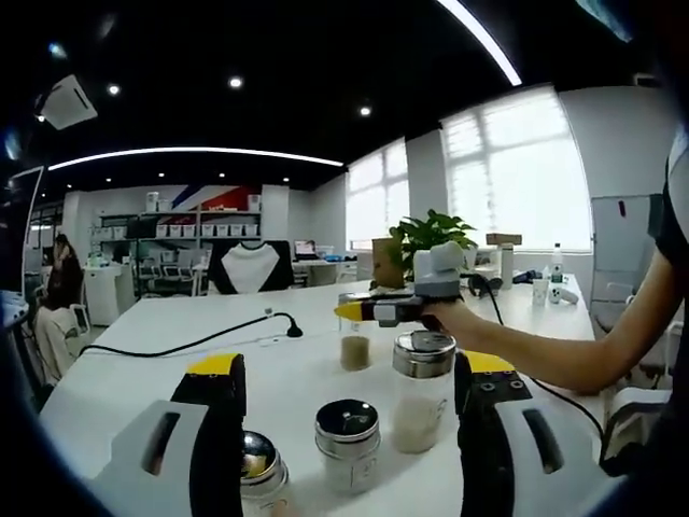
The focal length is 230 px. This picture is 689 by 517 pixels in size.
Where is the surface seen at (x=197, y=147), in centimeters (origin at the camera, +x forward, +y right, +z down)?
(255.8, -234.3, -165.8)

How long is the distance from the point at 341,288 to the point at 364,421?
40.85 inches

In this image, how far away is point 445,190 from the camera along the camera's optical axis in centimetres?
256.3

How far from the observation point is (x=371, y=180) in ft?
12.619

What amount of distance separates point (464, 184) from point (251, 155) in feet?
13.200

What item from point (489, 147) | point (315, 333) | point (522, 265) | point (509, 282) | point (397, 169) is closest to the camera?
point (315, 333)

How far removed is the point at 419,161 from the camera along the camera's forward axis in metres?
2.863

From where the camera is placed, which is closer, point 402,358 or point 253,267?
point 402,358

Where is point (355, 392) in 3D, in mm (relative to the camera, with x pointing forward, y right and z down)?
(278, 6, 192)

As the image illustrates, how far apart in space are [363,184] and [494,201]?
249.8 centimetres

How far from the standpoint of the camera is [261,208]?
4.814 metres

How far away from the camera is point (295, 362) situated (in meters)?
0.365

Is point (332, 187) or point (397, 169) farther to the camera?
point (332, 187)

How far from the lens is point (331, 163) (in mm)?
3935

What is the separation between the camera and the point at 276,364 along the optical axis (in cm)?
35.2

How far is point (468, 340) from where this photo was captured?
0.815 feet

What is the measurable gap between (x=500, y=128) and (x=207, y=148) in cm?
399.1

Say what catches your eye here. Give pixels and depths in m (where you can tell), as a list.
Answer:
- taller jar (421, 379): 0.155 m
- plant (431, 232): 0.924 m
- white table (162, 372)
